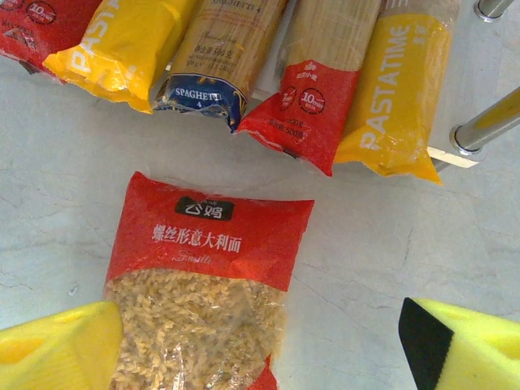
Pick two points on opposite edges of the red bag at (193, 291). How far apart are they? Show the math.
Actual span ~ 15.2 cm
Edges: (106, 277), (281, 305)
Span in the image = sqrt((281 - 106)**2 + (305 - 277)**2) = 177 px
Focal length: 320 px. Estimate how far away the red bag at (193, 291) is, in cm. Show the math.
Depth = focal length * actual span / span in the image = 320 * 15.2 / 177 = 27.5 cm
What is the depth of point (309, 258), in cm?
31.5
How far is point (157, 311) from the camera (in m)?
0.256
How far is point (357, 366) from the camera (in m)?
0.289
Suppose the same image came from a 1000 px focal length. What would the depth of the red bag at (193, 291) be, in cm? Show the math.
Depth = focal length * actual span / span in the image = 1000 * 15.2 / 177 = 85.9 cm
